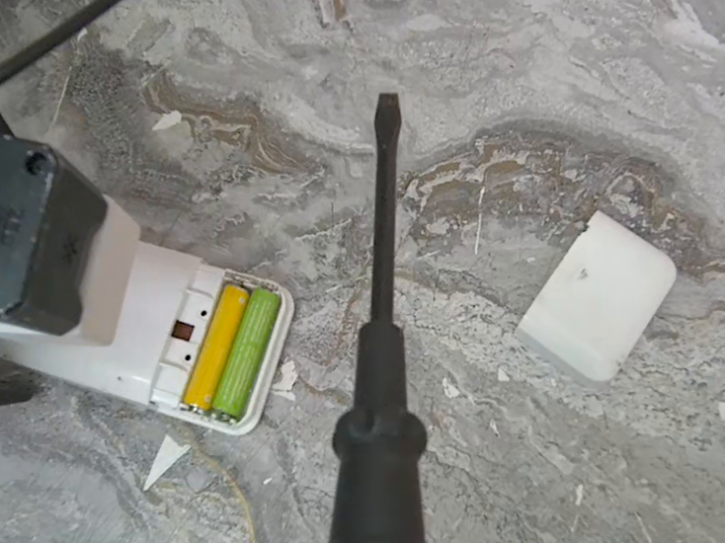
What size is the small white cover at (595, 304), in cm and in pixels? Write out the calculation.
Real span ≈ 5.4 cm
Edges: (557, 363), (640, 237)
Span in pixels = √((640 - 557)² + (363 - 237)²) = 151 px
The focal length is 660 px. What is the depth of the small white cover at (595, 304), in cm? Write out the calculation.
Distance = focal length · real span / span in pixels = 660 · 5.4 / 151 = 23.6 cm
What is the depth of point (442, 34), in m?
0.28
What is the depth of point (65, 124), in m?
0.28
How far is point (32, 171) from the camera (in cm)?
12.5
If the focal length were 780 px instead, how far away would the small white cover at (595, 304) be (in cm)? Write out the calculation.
Distance = focal length · real span / span in pixels = 780 · 5.4 / 151 = 27.9 cm
